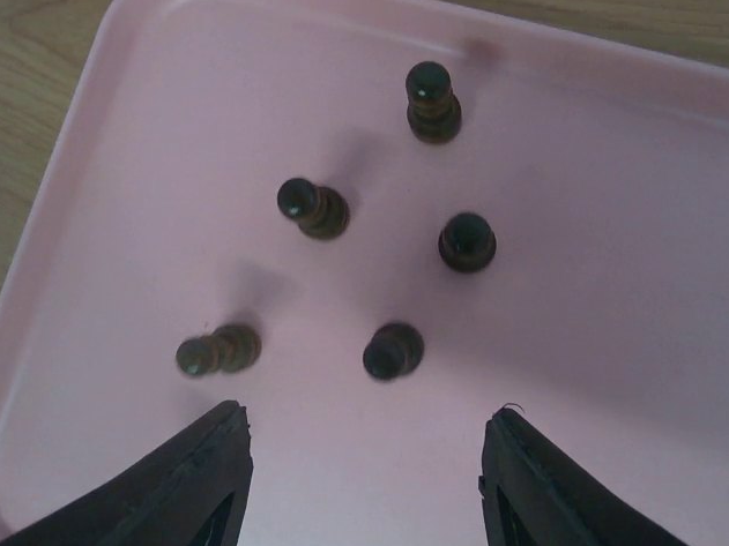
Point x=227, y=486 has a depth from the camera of 8.1 cm.
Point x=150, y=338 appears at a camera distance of 15.0 cm.
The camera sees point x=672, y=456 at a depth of 11.5 cm.
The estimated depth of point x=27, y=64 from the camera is 17.2 cm.
